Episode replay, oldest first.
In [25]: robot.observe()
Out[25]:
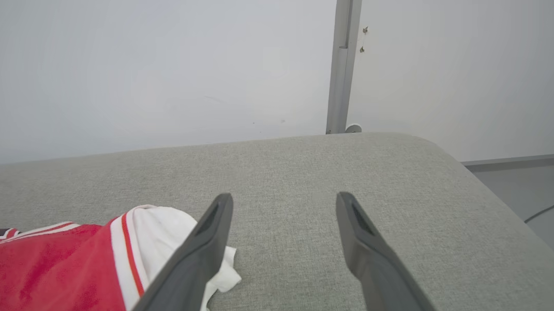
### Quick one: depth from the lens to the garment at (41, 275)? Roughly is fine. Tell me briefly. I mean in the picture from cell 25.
183 millimetres from the camera.

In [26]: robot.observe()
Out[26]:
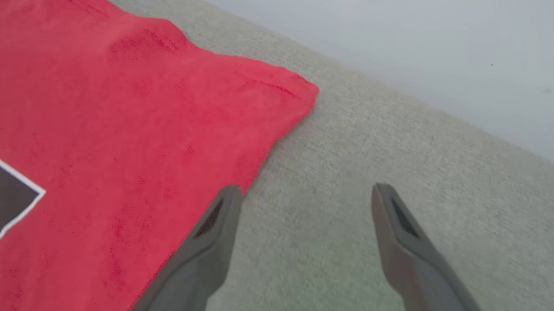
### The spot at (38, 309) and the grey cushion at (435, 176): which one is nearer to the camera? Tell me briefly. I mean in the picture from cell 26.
The spot at (38, 309) is the nearer one.

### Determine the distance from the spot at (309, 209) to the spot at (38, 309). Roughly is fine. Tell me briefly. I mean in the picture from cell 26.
Roughly 151 millimetres.

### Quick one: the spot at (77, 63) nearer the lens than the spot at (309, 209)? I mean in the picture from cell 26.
No

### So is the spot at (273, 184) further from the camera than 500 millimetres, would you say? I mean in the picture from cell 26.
No

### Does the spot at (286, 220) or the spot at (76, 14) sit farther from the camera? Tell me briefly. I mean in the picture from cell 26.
My answer is the spot at (76, 14).

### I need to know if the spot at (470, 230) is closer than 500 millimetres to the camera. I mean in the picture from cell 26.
Yes

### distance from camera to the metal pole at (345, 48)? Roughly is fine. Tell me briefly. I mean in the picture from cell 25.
Roughly 516 millimetres from the viewpoint.

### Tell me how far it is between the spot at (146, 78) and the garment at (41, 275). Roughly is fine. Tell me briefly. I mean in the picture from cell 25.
Estimated: 375 millimetres.

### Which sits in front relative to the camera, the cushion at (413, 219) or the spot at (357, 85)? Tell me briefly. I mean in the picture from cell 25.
The nearer one is the cushion at (413, 219).

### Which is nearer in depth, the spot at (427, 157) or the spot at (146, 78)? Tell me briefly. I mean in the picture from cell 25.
The spot at (427, 157) is in front.

